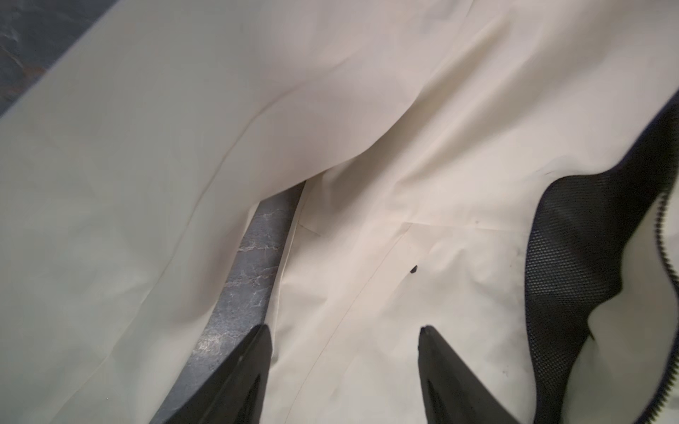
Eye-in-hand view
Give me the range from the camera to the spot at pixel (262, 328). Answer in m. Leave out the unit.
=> 0.091
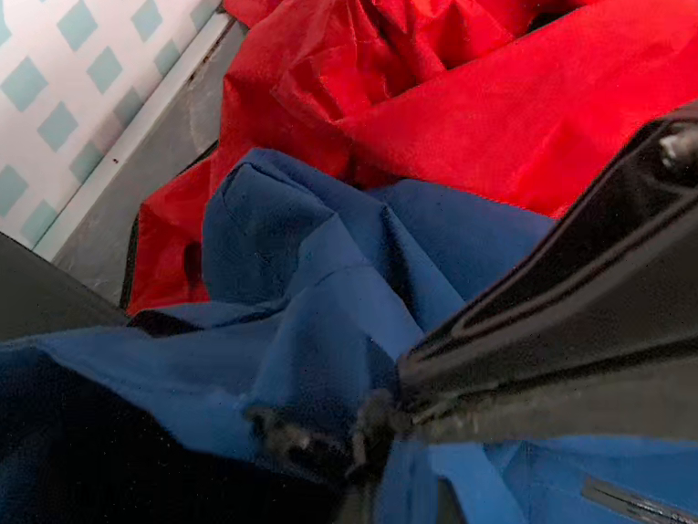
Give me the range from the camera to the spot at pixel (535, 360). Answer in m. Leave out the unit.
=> 0.104
